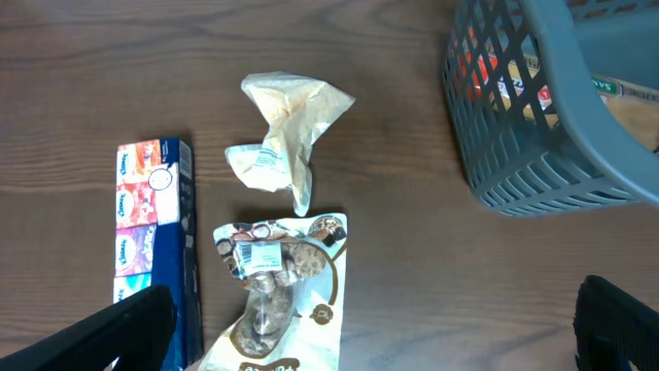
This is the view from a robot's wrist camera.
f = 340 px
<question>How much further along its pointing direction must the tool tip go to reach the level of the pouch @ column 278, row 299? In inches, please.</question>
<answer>around 8 inches</answer>
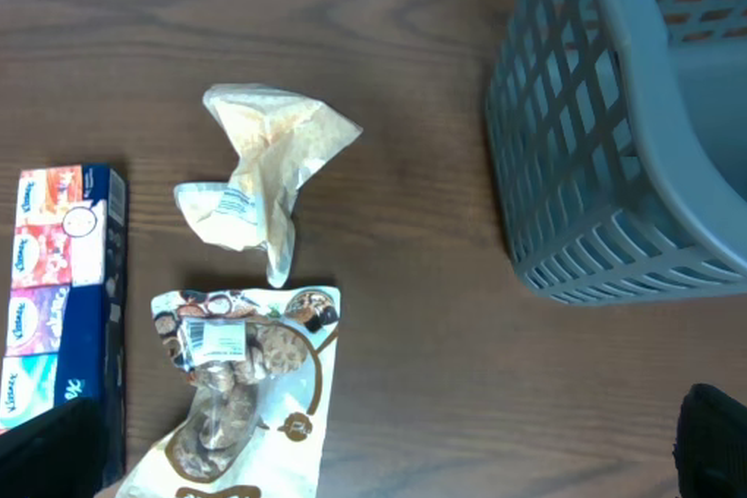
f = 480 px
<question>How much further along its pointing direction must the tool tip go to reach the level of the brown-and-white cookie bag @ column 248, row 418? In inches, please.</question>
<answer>around 8 inches</answer>
